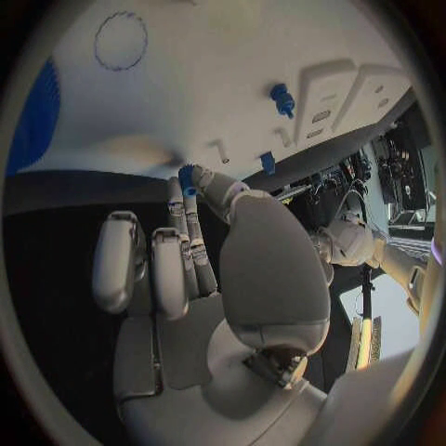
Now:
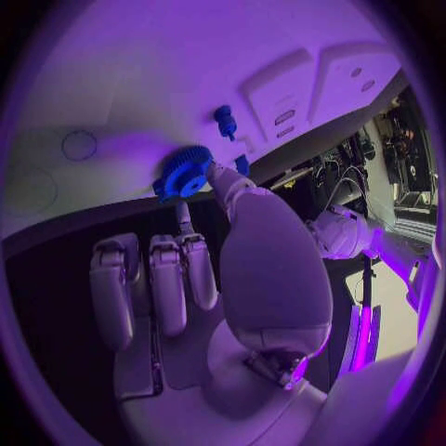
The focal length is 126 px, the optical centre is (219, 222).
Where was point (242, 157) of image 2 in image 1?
[269, 154]
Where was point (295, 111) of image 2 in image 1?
[329, 113]
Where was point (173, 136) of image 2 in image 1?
[230, 93]
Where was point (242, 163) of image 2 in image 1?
[268, 161]
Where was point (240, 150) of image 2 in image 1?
[271, 144]
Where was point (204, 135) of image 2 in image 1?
[255, 109]
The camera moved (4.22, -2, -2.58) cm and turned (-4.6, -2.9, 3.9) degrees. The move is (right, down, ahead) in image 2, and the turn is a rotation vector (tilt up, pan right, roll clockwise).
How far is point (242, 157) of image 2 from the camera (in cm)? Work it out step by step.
In image 1: (269, 154)
Lens distortion: too large to triangulate
Depth by eye ≈ 18.4 cm
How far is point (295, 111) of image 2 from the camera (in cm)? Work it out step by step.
In image 1: (329, 113)
Lens distortion: too large to triangulate
Depth by eye ≈ 10.1 cm
